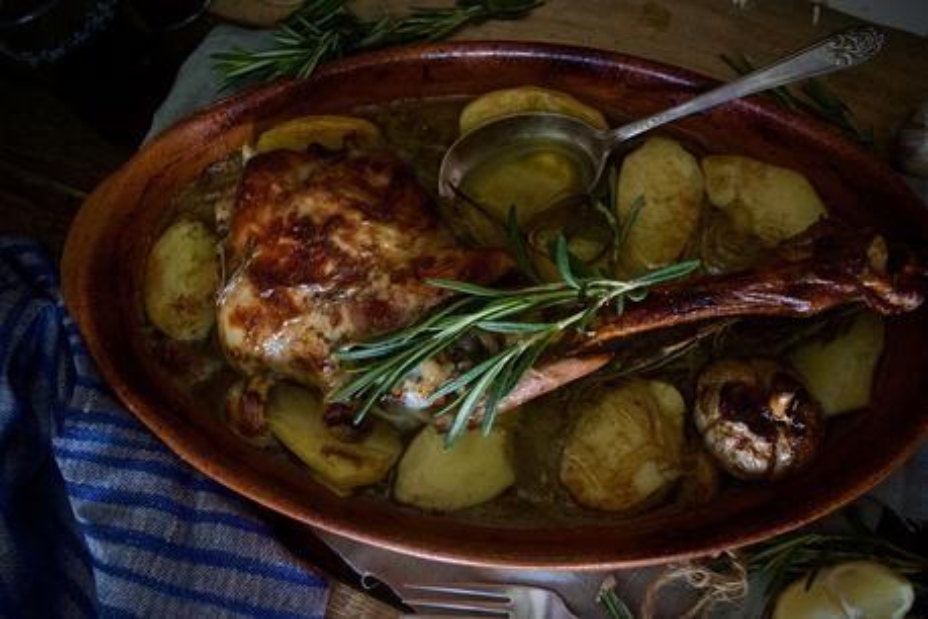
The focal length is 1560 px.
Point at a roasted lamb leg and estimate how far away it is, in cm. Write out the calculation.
Pixel: (332, 259)
Edge pixels: (219, 318), (433, 209)
Size in pixels = sqrt((433 - 219)**2 + (318 - 209)**2) = 240 px
Actual size ~ 9.4 cm
Depth = focal length * actual size / size in pixels = 1560 * 9.4 / 240 = 61.1 cm
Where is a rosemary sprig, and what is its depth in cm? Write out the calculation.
Pixel: (488, 318)
Edge pixels: (330, 399), (698, 261)
Size in pixels = sqrt((698 - 330)**2 + (399 - 261)**2) = 393 px
Actual size ~ 14.6 cm
Depth = focal length * actual size / size in pixels = 1560 * 14.6 / 393 = 58.0 cm
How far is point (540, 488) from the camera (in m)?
0.62
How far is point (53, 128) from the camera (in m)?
0.80
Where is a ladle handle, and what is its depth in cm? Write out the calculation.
Pixel: (771, 75)
Edge pixels: (609, 138), (882, 35)
Size in pixels = sqrt((882 - 609)**2 + (138 - 35)**2) = 292 px
Actual size ~ 11.7 cm
Depth = focal length * actual size / size in pixels = 1560 * 11.7 / 292 = 62.5 cm
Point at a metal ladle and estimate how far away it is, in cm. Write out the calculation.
Pixel: (605, 144)
Edge pixels: (439, 172), (880, 43)
Size in pixels = sqrt((880 - 439)**2 + (172 - 43)**2) = 459 px
Actual size ~ 19.5 cm
Depth = focal length * actual size / size in pixels = 1560 * 19.5 / 459 = 66.3 cm
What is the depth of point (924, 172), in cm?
67.8
